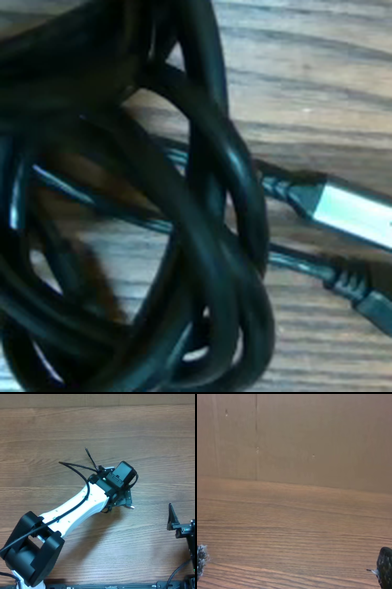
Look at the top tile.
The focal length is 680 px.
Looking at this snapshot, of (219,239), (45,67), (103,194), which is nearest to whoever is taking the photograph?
(219,239)

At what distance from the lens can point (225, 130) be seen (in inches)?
3.88

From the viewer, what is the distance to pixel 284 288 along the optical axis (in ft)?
0.54

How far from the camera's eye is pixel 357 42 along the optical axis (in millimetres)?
150

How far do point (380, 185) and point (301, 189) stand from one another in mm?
23

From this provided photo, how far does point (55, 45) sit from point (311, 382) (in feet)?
0.33

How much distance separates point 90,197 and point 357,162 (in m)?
0.06

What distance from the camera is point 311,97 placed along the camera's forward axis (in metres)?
0.15

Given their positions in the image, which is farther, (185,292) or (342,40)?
(342,40)

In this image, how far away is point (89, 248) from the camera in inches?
6.02

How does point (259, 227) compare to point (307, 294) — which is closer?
point (259, 227)

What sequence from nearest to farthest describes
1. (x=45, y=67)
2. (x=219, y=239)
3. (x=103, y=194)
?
(x=219, y=239)
(x=45, y=67)
(x=103, y=194)

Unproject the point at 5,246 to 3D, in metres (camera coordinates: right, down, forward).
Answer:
(-0.038, 0.010, 0.133)

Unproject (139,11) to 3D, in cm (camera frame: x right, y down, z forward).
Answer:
(-1.0, -3.2, 11.5)

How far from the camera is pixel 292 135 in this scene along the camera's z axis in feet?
0.50

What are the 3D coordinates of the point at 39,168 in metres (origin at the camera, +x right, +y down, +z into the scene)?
(-0.033, -0.006, 0.142)

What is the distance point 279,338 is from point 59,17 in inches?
3.55

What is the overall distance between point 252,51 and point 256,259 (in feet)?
0.19

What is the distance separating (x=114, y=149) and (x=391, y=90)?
0.08 m

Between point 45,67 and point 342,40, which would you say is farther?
point 342,40

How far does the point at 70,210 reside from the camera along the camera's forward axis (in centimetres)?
15.0

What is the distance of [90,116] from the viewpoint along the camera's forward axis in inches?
3.88

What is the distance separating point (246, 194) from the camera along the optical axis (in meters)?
0.10
